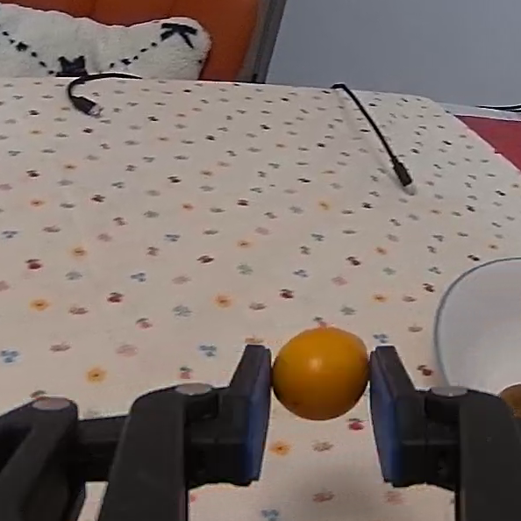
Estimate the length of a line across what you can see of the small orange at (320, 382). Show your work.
Actual span ~ 2.2 cm
Opposite edges: (320, 327), (320, 419)
Apparent span = 419 - 327 = 92 px
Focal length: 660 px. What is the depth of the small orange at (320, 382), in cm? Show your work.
Depth = focal length * actual span / apparent span = 660 * 2.2 / 92 = 15.8 cm
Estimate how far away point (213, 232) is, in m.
0.355
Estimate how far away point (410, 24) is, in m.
1.398
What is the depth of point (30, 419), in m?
0.088
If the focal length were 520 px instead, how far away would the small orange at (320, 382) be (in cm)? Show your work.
Depth = focal length * actual span / apparent span = 520 * 2.2 / 92 = 12.4 cm
